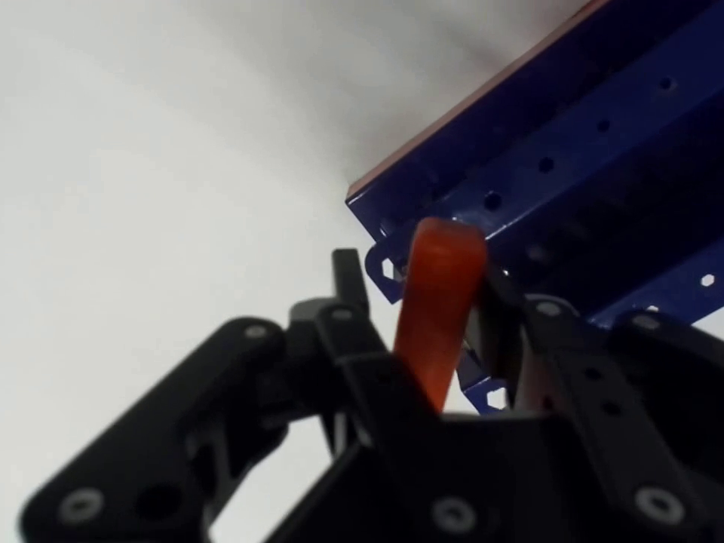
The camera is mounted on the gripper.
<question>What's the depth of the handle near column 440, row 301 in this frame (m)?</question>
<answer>roughly 0.150 m</answer>
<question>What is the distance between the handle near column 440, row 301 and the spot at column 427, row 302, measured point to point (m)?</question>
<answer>roughly 0.003 m</answer>
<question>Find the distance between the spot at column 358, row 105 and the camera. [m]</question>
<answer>roughly 0.244 m</answer>
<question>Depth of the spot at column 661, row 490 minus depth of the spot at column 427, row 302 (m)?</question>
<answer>roughly -0.076 m</answer>
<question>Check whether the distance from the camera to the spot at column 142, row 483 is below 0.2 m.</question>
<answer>yep</answer>
